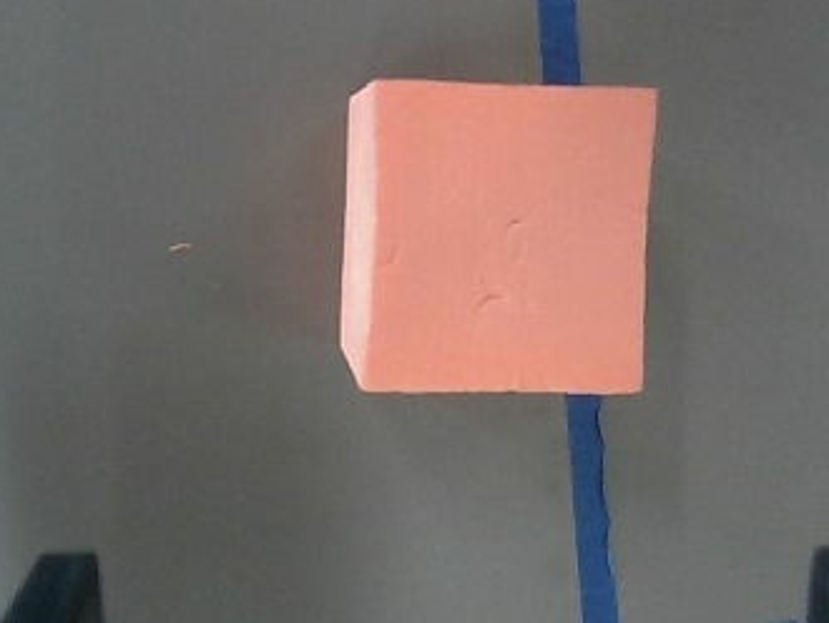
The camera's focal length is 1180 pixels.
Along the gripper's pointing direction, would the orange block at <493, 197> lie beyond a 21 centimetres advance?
No.
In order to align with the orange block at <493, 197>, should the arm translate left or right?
right
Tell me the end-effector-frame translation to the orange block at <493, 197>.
Right: 1.2 centimetres / up: 4.2 centimetres / forward: 8.7 centimetres.
